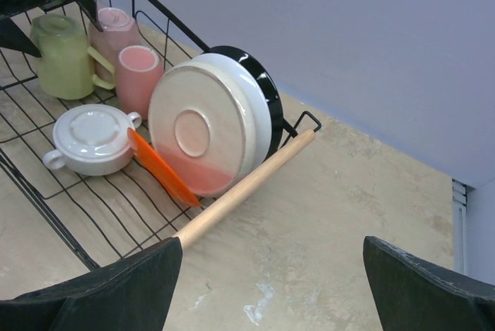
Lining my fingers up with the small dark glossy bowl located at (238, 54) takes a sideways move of 0.047 m left.
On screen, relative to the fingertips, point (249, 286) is lower.
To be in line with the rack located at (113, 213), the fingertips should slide 0.234 m left.
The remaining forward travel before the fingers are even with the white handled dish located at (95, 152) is 0.252 m.
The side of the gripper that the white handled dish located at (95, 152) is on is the left.
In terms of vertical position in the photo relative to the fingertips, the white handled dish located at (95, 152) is further up.
